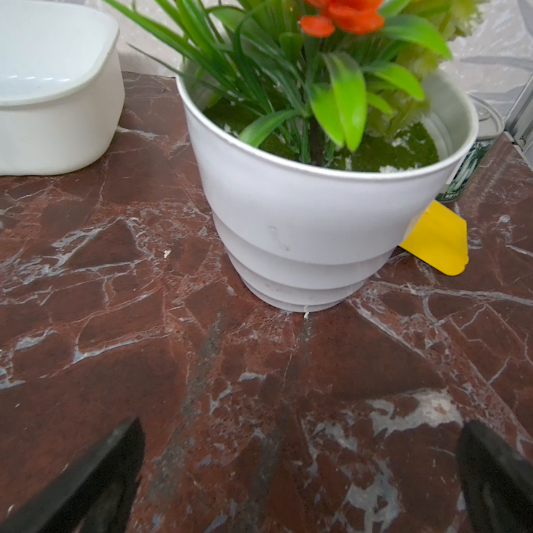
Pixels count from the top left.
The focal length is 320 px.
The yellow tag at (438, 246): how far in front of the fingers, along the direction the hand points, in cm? Approx. 15.8 centimeters.
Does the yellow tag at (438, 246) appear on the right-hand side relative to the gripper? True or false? True.
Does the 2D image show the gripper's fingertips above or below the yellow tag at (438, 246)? Below.
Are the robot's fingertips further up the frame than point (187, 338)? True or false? False.
